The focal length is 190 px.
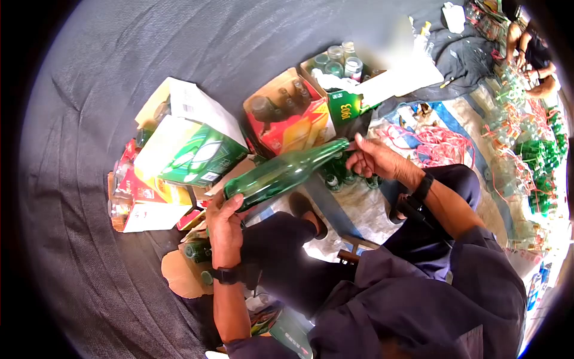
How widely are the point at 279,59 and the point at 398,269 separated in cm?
82.0

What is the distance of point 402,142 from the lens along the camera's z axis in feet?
2.602

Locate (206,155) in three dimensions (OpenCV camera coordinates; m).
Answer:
(-0.311, -0.080, 0.556)

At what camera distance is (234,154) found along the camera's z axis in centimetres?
66.6

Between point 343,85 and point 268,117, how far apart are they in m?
0.344

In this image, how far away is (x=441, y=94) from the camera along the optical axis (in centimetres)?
74.3

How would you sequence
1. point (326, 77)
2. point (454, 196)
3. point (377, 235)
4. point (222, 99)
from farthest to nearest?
point (377, 235) → point (222, 99) → point (326, 77) → point (454, 196)

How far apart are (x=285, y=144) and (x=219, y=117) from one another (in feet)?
0.945

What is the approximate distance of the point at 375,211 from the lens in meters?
0.775

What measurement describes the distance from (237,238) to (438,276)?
0.490 m

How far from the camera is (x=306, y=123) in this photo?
0.676 meters

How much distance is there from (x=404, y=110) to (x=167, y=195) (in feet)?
3.804

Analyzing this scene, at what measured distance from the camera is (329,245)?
811 mm

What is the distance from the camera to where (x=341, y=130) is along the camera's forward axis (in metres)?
0.893

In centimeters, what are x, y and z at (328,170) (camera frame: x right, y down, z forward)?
(11.5, -3.8, 72.5)

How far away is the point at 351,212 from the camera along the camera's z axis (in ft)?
2.610

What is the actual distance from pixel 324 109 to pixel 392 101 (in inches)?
18.37

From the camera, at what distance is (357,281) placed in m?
0.394

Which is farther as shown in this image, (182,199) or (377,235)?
(377,235)

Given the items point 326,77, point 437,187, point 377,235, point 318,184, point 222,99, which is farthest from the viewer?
point 318,184

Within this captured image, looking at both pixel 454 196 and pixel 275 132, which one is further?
pixel 275 132

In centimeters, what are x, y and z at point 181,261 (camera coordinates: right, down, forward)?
(-50.7, 35.2, 61.5)

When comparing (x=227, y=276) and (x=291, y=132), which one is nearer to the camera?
(x=227, y=276)
